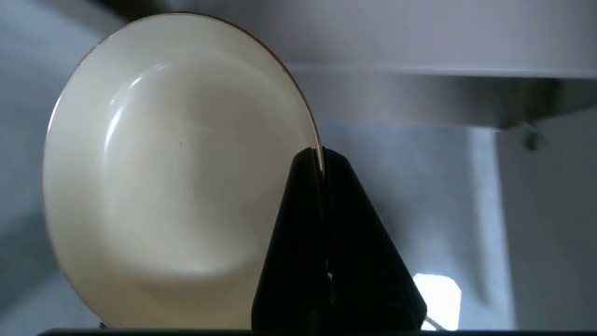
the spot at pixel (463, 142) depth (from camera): 64.5 cm.
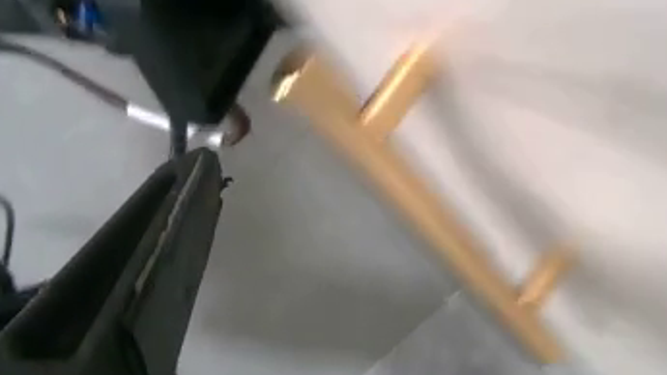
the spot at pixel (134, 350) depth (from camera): 8.7 cm.
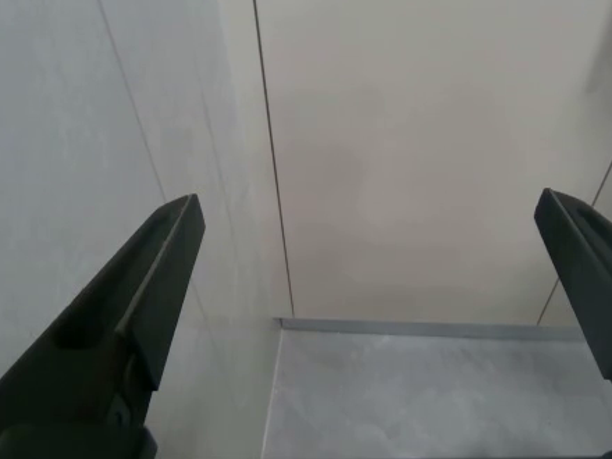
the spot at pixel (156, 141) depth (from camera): 31.3 cm.
